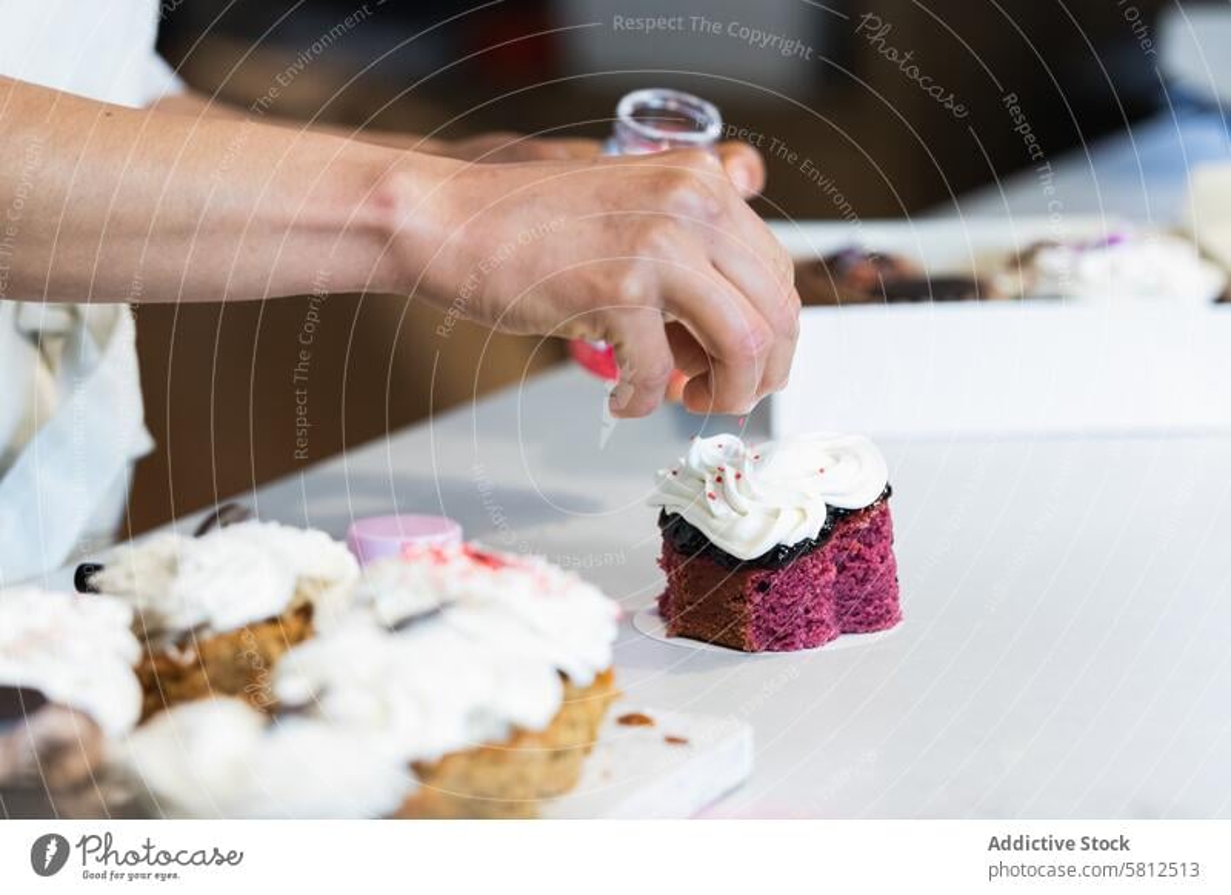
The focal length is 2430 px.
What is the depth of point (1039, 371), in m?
0.97
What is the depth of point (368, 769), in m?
0.57
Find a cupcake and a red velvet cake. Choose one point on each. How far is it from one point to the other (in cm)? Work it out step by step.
Cupcake: pixel (465, 677), depth ≈ 57.4 cm
Red velvet cake: pixel (777, 543), depth ≈ 70.4 cm
Difference across the image ≈ 8.6 cm
Depth difference = 70.4 - 57.4 = 13.0 cm
Straight-line distance = sqrt(difference across the image^2 + depth difference^2) = sqrt(8.6^2 + 13.0^2) = 15.6 cm
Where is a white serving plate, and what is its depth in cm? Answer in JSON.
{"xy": [659, 766], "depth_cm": 61.8}
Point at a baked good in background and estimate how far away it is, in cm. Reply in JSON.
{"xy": [225, 606], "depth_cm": 60.9}
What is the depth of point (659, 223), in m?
0.66
